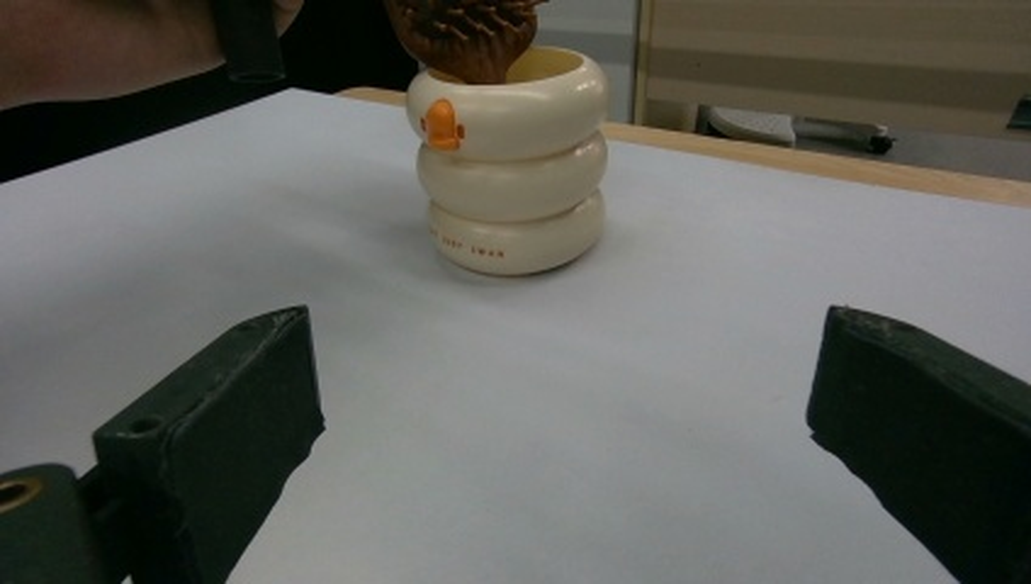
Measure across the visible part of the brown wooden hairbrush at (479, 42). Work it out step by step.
Real size ≈ 6.5 cm
Edge pixels: (402, 42), (531, 42)
Apparent size = 531 - 402 = 129 px
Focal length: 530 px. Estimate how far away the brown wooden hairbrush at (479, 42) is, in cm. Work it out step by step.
Distance = focal length · real size / apparent size = 530 · 6.5 / 129 = 26.7 cm
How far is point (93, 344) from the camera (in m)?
0.262
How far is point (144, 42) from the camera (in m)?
0.214
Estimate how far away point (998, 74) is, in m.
1.058
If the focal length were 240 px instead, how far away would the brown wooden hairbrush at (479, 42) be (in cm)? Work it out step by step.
Distance = focal length · real size / apparent size = 240 · 6.5 / 129 = 12.1 cm
